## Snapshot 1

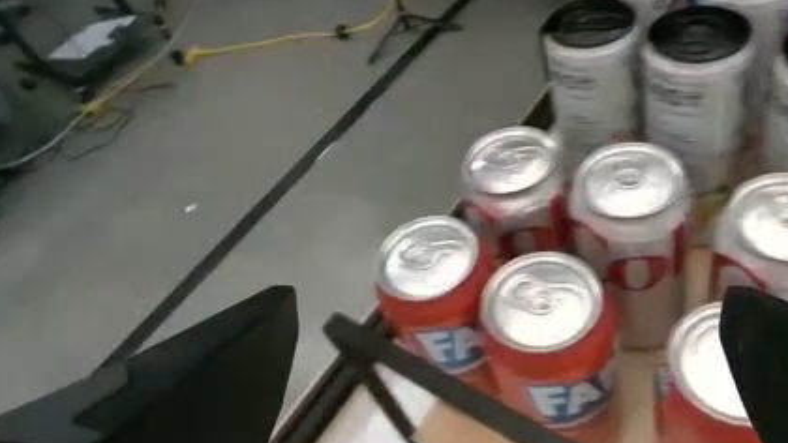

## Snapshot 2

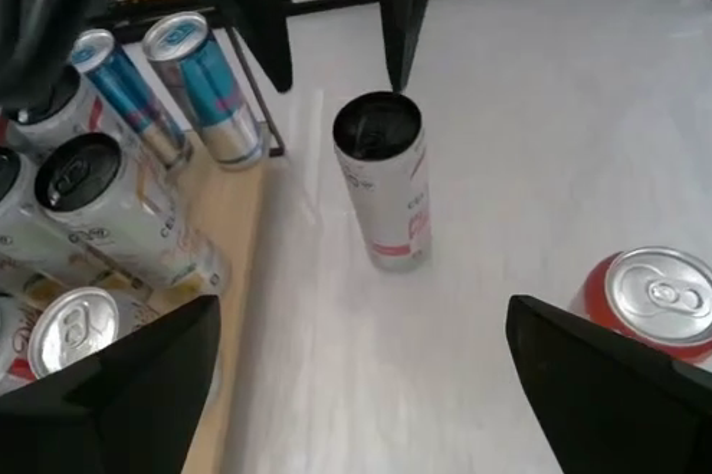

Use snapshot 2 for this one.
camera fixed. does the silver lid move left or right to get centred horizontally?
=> left
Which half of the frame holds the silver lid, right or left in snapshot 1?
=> right
